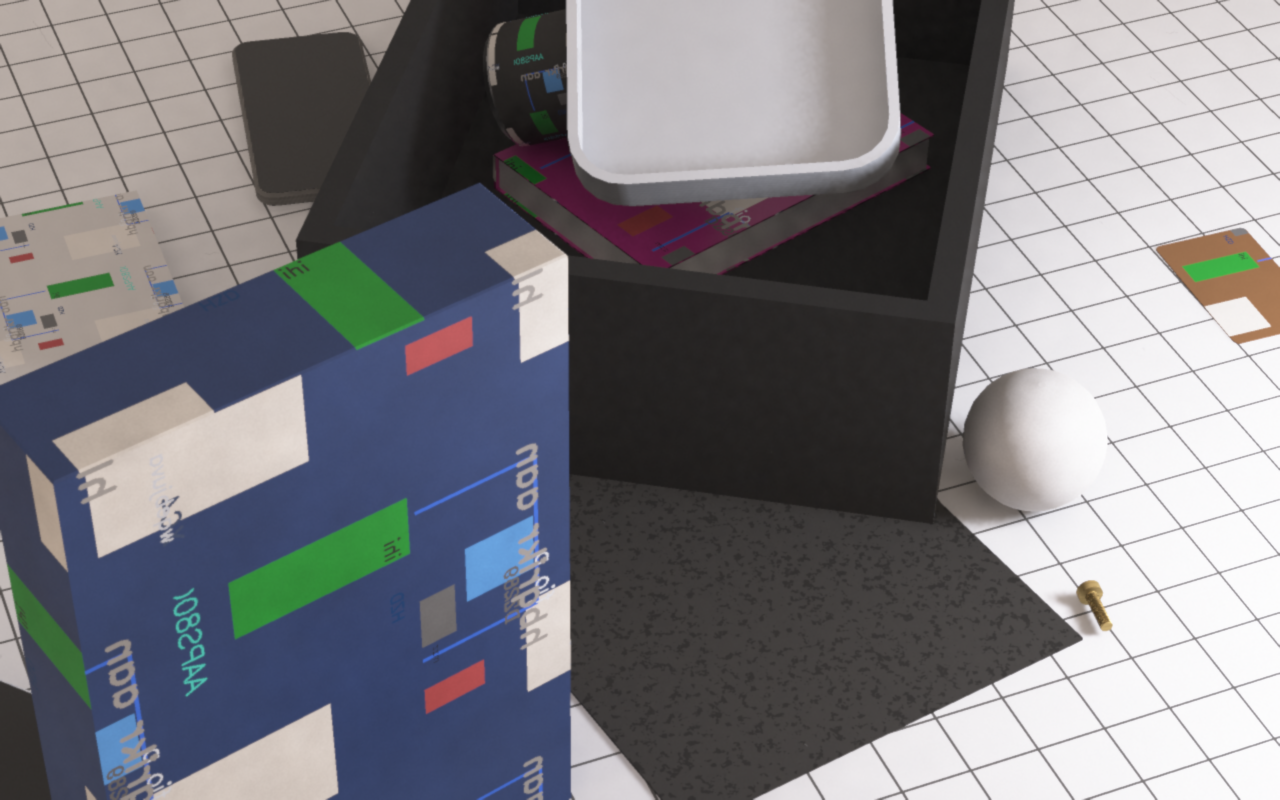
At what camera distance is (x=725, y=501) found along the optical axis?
4.227 feet

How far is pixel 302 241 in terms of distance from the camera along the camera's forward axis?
124.1 centimetres

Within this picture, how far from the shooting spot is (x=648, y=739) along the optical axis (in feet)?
3.847

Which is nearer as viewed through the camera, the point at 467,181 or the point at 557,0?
the point at 467,181

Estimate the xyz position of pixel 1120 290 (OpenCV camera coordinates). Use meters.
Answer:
(0.249, -0.057, 1.418)

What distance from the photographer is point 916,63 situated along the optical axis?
61.79 inches

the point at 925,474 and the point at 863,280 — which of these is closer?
the point at 925,474

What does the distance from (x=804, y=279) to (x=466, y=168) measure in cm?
20.3

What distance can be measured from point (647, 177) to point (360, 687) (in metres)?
0.387

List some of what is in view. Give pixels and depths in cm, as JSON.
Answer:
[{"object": "phone", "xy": [298, 109], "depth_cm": 152.0}, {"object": "bolt", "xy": [1093, 599], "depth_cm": 123.2}]

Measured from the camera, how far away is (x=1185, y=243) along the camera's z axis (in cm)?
144.8

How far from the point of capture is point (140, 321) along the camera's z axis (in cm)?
136.8

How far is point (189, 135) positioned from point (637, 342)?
0.388 meters

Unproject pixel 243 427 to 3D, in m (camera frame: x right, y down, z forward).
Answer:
(-0.132, 0.009, 0.908)

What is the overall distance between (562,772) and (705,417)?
0.205 metres

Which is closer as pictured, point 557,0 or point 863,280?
point 863,280

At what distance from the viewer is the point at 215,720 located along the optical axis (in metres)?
0.979

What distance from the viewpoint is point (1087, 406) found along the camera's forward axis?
1.256m
